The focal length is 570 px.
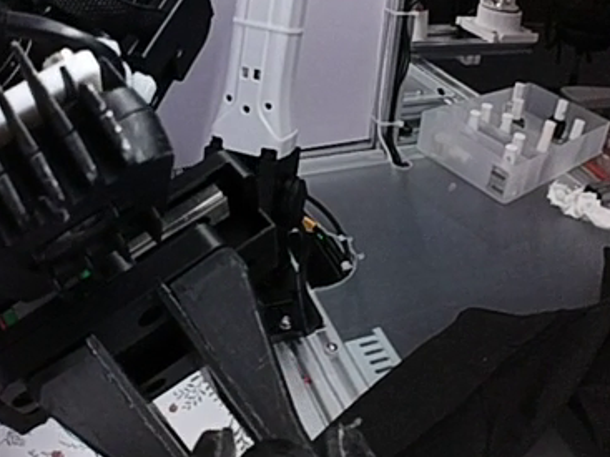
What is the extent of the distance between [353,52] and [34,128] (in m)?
0.684

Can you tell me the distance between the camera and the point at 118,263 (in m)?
0.136

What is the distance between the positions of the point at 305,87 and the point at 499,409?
18.56 inches

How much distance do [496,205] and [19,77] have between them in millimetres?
680

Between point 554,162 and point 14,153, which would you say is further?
point 554,162

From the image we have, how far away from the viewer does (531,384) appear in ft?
1.347

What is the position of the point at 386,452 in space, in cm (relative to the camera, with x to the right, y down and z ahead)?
(5.3, 14.6, 34.7)

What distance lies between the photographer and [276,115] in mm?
438

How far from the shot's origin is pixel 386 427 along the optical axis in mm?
362

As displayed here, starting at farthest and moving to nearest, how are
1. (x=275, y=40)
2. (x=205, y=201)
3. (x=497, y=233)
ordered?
(x=497, y=233)
(x=275, y=40)
(x=205, y=201)

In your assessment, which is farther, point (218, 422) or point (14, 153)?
point (218, 422)

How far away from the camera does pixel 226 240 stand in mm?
164

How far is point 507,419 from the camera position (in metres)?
0.397

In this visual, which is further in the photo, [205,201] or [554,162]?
[554,162]

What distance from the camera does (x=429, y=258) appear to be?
60.3 cm

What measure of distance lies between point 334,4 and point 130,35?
51.5 centimetres

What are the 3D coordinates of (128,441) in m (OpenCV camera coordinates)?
(-0.040, 0.050, 0.121)

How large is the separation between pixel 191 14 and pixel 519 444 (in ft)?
1.198

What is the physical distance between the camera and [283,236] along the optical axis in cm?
49.6

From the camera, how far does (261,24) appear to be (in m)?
0.413

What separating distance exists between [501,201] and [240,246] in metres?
0.598

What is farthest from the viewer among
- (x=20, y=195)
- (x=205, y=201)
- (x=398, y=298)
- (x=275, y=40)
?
(x=398, y=298)

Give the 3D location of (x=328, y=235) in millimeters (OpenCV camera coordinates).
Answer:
(25, 7, 616)
